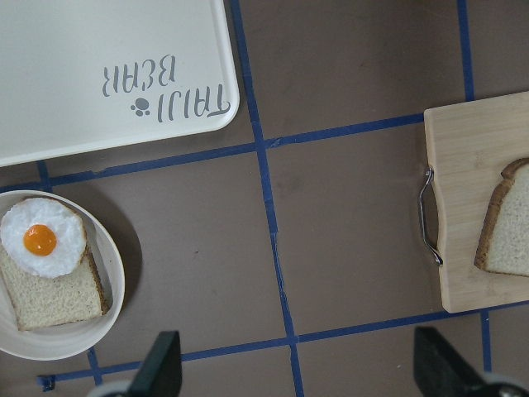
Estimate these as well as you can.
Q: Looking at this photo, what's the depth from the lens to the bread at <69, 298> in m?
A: Roughly 0.431 m
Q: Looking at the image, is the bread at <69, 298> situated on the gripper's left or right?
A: Left
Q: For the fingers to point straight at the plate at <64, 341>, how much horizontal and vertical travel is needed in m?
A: Left: 0.249 m; down: 0.135 m
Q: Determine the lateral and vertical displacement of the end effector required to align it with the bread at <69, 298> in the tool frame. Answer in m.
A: Left: 0.236 m; down: 0.079 m
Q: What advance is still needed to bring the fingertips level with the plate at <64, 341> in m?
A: Roughly 0.276 m
